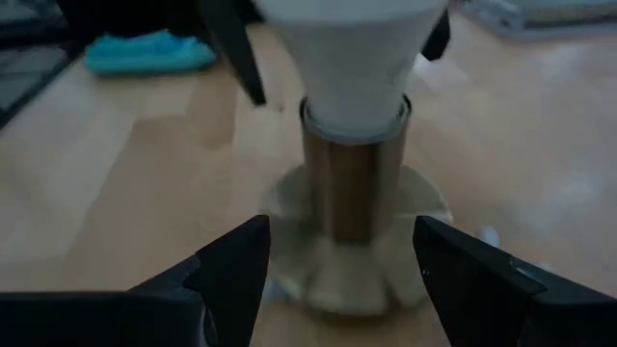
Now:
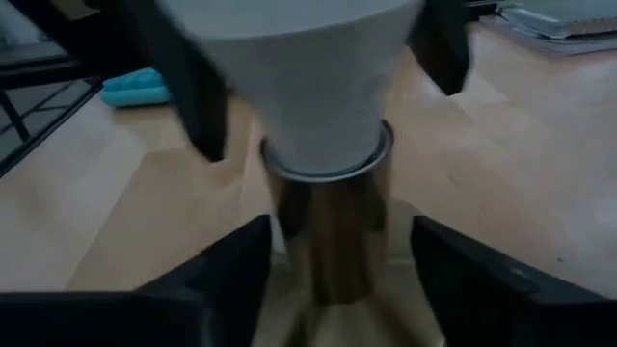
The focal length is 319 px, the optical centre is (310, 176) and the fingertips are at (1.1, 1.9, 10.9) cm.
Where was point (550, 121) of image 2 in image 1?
[504, 99]
